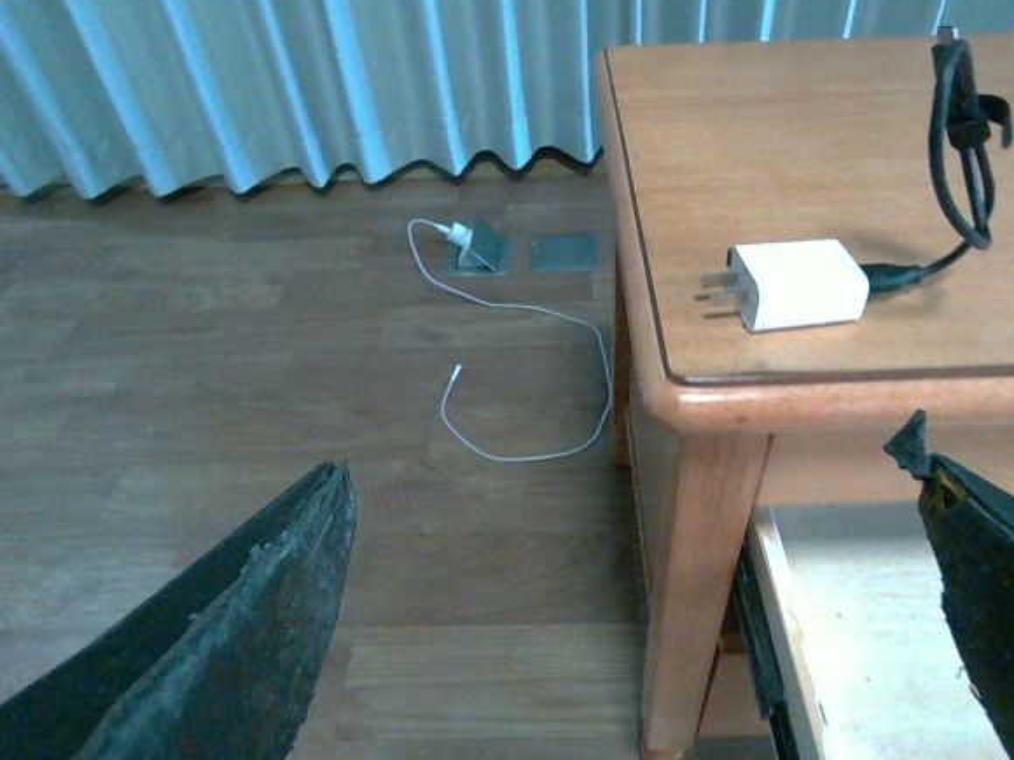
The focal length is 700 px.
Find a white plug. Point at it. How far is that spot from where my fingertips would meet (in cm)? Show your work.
Where the fingertips would meet: at (630, 477), depth ≈ 10.2 cm
White plug: at (782, 283), depth ≈ 28.0 cm
Ahead = object depth - fingertip depth = 28.0 - 10.2 = 17.8 cm
Right of the fingertips ≈ 7.9 cm
Down from the fingertips ≈ -4.5 cm
Straight-line distance = √(ahead² + right² + down²) = √(17.8² + 7.9² + (-4.5)²) = 20.0 cm
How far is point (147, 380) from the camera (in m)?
1.07
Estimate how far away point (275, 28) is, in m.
1.28
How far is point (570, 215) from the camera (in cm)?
139.4
